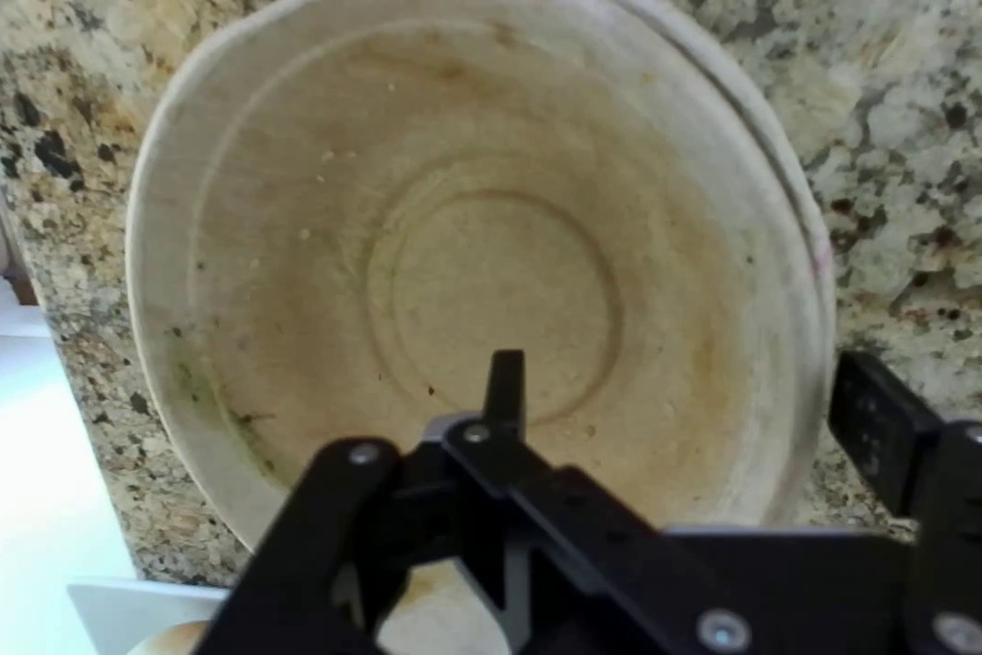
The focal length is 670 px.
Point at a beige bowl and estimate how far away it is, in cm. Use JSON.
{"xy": [456, 178], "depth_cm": 22.9}
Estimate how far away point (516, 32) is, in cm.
16.3
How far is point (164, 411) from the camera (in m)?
0.221
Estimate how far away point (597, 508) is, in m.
0.091
